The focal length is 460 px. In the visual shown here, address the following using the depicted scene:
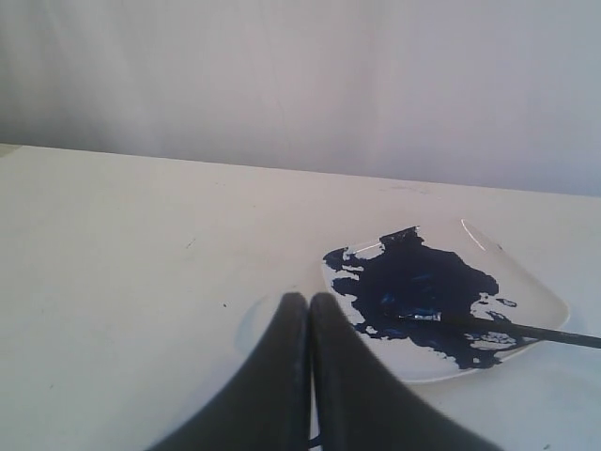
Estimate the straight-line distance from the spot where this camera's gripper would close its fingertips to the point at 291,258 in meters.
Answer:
0.57

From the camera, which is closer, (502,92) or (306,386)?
(306,386)

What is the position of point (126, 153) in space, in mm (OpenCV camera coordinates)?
(-454, -137, 1217)

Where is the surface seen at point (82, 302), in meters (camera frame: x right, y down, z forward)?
(-0.313, 0.139, 0.672)

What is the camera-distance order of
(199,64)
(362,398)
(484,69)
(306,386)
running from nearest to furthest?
(362,398), (306,386), (484,69), (199,64)

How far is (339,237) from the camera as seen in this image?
0.71m

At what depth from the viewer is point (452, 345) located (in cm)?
50.8

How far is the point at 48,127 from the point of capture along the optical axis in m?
1.28

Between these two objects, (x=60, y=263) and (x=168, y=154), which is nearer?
(x=60, y=263)

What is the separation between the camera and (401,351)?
510 mm

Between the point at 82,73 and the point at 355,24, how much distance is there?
2.280ft

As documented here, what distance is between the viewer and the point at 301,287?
631 millimetres

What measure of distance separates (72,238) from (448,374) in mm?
666

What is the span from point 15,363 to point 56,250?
249 mm

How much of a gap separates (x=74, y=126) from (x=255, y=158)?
535 millimetres

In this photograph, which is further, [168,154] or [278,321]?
[168,154]

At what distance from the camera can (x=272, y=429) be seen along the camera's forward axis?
64mm

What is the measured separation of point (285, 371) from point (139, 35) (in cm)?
103.0

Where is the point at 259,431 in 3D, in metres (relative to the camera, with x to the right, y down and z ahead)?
(-0.005, 0.031, 0.064)

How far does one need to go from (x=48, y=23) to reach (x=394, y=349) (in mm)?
1032

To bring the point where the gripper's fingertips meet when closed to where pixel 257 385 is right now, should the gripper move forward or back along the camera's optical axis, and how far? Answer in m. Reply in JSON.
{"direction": "back", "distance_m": 0.043}

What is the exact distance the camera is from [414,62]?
2.517 ft

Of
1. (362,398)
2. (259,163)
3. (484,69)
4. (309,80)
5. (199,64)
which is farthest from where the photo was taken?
(259,163)

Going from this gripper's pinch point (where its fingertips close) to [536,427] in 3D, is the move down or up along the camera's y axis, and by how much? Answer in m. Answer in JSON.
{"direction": "down", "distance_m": 0.169}

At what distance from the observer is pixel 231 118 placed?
1.01 m

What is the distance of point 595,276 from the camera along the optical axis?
57.1 cm

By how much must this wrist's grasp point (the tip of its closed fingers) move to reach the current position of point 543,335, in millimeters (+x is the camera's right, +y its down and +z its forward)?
(254, 103, 369)
